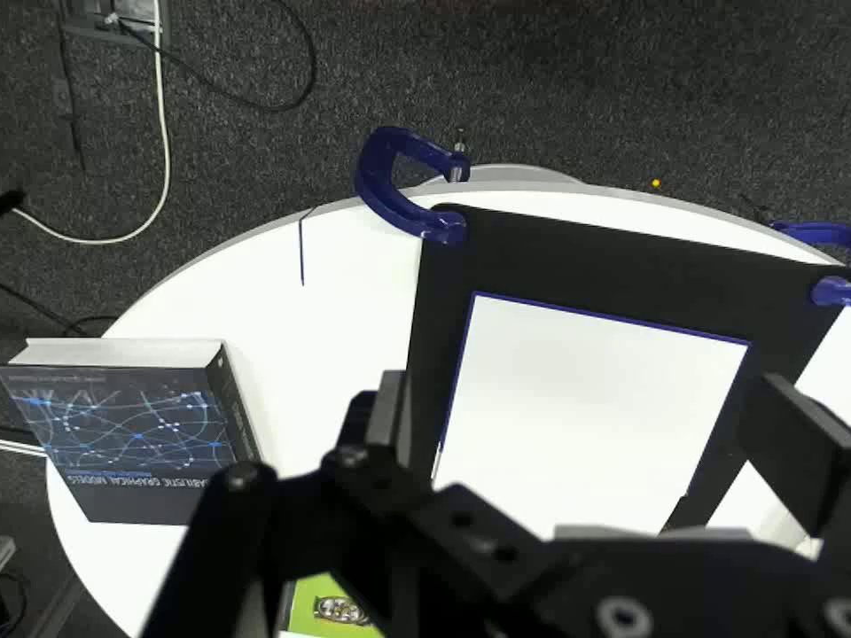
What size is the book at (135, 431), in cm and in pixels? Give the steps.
Actual size ≈ 21.8 cm
Edge pixels: (32, 431), (252, 431)
Size in pixels = 252 − 32 = 220 px
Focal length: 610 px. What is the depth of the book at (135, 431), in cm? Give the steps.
Distance = focal length × actual size ÷ size in pixels = 610 × 21.8 ÷ 220 = 60.4 cm
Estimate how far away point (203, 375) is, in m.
0.565
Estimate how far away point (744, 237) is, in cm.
49.9
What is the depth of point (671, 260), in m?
0.513
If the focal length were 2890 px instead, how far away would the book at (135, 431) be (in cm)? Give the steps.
Distance = focal length × actual size ÷ size in pixels = 2890 × 21.8 ÷ 220 = 286.4 cm
